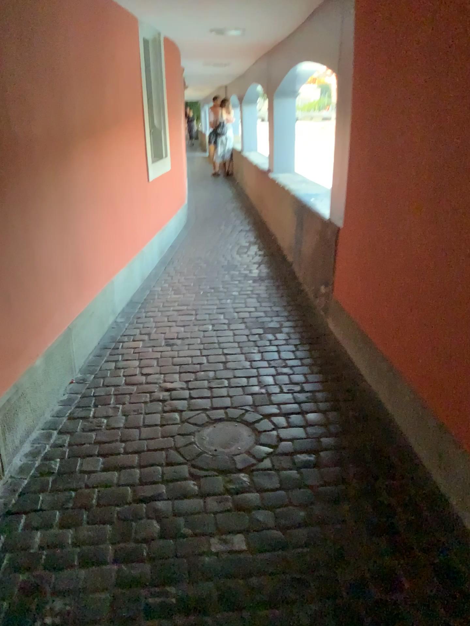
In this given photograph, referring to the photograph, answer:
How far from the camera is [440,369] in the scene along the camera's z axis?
1893mm

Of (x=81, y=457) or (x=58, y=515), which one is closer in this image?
(x=58, y=515)

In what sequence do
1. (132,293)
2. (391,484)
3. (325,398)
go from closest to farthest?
1. (391,484)
2. (325,398)
3. (132,293)

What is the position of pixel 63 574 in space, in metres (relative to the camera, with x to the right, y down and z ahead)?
(-0.52, 0.82, 1.58)

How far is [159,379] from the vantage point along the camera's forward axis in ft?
8.87

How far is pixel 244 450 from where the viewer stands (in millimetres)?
2127

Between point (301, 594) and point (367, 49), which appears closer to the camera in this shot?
point (301, 594)

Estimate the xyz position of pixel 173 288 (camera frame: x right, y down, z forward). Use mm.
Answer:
(-468, -137, 4035)

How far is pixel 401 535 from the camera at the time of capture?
66.9 inches

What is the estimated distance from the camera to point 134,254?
4.05 meters

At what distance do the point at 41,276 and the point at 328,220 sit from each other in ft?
7.00

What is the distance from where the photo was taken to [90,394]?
2.57 meters

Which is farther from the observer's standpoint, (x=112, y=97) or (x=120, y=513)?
(x=112, y=97)

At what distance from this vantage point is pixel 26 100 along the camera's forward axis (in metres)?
2.16

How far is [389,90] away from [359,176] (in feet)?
1.71

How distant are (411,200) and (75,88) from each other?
1.82 metres

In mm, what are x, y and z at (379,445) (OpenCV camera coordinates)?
(600, 573, 2139)

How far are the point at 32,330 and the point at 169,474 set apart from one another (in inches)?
33.5

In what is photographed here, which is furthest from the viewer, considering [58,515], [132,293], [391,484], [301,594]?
[132,293]

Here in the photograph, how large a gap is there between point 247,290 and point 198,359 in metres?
1.18

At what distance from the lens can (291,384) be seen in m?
2.62

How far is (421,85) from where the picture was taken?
6.39 ft

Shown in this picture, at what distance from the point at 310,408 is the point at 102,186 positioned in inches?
74.3
